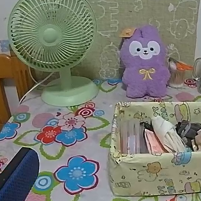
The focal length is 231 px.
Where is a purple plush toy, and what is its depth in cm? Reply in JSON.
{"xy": [144, 61], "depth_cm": 65.4}
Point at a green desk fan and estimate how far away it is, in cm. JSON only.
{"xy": [55, 50], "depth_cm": 51.2}
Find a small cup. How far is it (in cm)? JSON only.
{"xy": [177, 73], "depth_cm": 70.6}
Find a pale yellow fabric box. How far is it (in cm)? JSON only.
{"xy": [170, 174], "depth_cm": 32.0}
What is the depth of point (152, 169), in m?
0.311
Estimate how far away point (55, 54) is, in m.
0.519
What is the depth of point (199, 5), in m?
0.706
